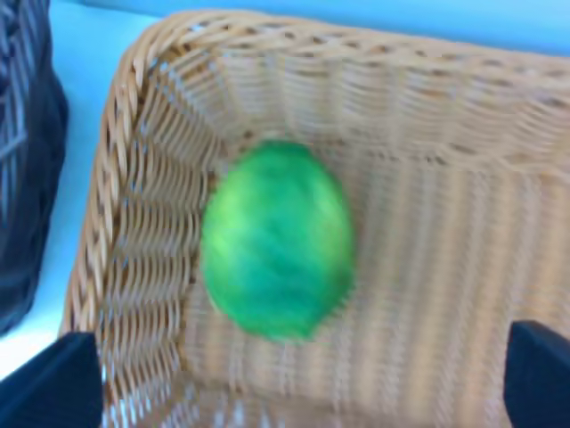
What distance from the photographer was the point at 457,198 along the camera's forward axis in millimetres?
253

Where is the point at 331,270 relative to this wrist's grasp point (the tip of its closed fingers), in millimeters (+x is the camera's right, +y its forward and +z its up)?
(13, 80, 11)

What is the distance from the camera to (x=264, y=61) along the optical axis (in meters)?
0.204

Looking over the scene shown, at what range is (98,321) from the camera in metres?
0.197

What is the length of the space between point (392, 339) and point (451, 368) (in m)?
0.029

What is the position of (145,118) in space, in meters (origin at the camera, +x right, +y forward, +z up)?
(-0.053, 0.206, 0.038)

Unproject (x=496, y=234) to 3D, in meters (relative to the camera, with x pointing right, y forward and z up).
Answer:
(0.099, 0.251, -0.008)

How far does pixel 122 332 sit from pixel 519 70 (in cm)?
17.8

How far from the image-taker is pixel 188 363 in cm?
25.8

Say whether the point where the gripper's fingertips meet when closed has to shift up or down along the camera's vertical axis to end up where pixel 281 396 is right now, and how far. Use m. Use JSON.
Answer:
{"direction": "down", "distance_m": 0.053}

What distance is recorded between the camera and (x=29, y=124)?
0.187 meters

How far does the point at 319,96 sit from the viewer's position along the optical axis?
0.222m

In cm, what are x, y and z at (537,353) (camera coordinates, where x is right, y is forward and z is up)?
(4.9, 10.4, -2.6)

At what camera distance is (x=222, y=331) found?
0.257 metres

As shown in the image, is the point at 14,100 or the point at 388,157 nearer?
the point at 14,100

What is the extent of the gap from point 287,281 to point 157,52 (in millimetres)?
97

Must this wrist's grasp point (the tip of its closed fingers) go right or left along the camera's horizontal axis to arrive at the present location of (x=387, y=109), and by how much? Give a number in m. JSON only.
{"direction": "right", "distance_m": 0.039}

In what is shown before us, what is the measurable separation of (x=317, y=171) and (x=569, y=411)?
0.438 ft

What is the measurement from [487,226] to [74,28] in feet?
0.763

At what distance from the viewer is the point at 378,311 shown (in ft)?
0.826

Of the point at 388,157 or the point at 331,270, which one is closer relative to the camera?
the point at 331,270

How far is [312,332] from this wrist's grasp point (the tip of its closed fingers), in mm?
91

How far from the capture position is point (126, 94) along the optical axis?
0.648ft

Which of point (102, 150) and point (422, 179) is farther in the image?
point (422, 179)

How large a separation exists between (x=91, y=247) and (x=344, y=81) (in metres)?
0.114
